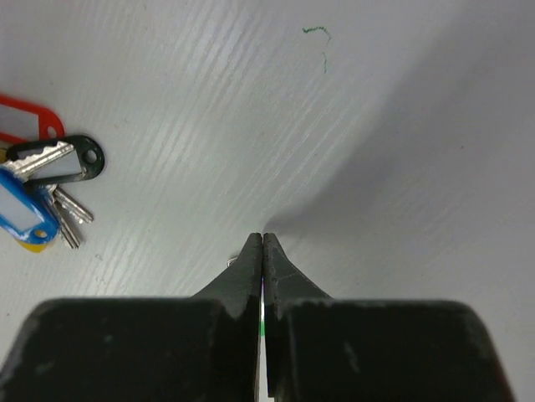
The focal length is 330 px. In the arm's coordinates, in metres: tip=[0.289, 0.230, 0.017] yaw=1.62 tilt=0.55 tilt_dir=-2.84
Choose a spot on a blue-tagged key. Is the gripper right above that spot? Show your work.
Blue-tagged key: pixel (27, 218)
Spot straight below the gripper: (266, 231)
Offset right in the image: about -0.120 m
Offset up in the image: about 0.004 m
Image right, in the arm's axes = (cos(yaw), sin(yaw)) = (cos(1.62), sin(1.62)) = (-0.049, 0.999)
Image up, in the arm's axes = (-sin(yaw), cos(yaw)) = (-0.999, -0.049)
Move = offset right * image right + offset up * image up = -0.120 * (-0.049, 0.999) + 0.004 * (-0.999, -0.049) = (0.002, -0.120) m
Goal = tip + move = (0.289, 0.230) + (0.002, -0.120) = (0.291, 0.110) m
Length of the move = sqrt(0.002^2 + (-0.120)^2) = 0.120 m
Lined up (within 0.02 m)? 0.120 >= 0.02, so no
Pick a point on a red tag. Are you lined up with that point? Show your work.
Red tag: pixel (25, 121)
Spot straight below the gripper: (266, 231)
Offset right in the image: about -0.117 m
Offset up in the image: about 0.051 m
Image right, in the arm's axes = (cos(yaw), sin(yaw)) = (cos(1.62), sin(1.62)) = (-0.049, 0.999)
Image up, in the arm's axes = (-sin(yaw), cos(yaw)) = (-0.999, -0.049)
Move = offset right * image right + offset up * image up = -0.117 * (-0.049, 0.999) + 0.051 * (-0.999, -0.049) = (-0.045, -0.119) m
Goal = tip + move = (0.289, 0.230) + (-0.045, -0.119) = (0.244, 0.111) m
Length of the move = sqrt((-0.045)^2 + (-0.119)^2) = 0.127 m
Lined up (within 0.02 m)? 0.127 >= 0.02, so no
